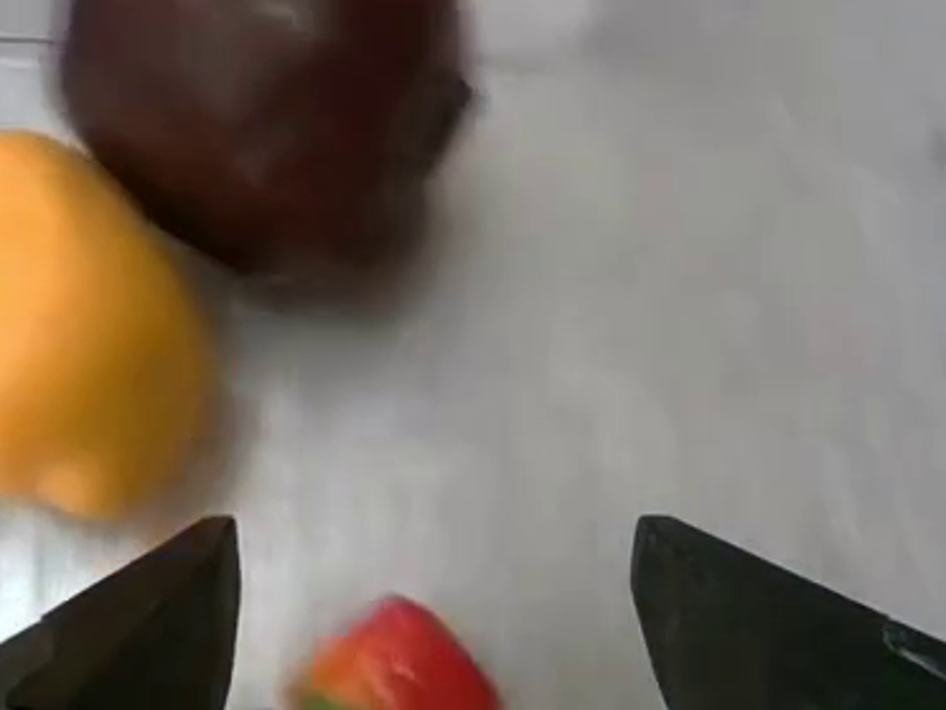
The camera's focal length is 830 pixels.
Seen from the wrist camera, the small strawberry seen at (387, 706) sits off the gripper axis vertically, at 28 millimeters down.
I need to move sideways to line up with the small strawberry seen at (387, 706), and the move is 6 millimeters to the left.
